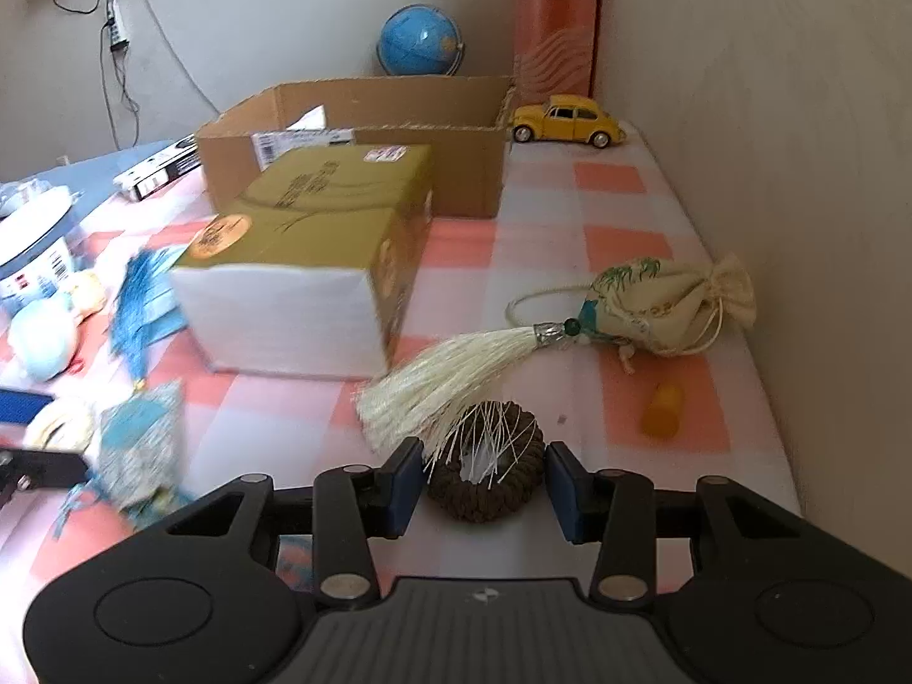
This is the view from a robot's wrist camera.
(1) Which way should I slide the picture under the crop box to centre the cream sachet at pixel x=666, y=300, left or right?
1: left
2: right
Solution: 1
(2) Would the cream tassel need a longer hook than the yellow toy car to pull it in to the camera?
1: no
2: yes
Solution: 1
(3) To get the cream sachet at pixel x=666, y=300 sharp after focusing on the yellow toy car, would the focus have to move farther out?
1: yes
2: no
Solution: 2
(4) Someone told to hand over the right one of the cream sachet at pixel x=666, y=300 and the brown scrunchie, as seen in this photo, gives the cream sachet at pixel x=666, y=300. Was that wrong?
1: yes
2: no
Solution: 2
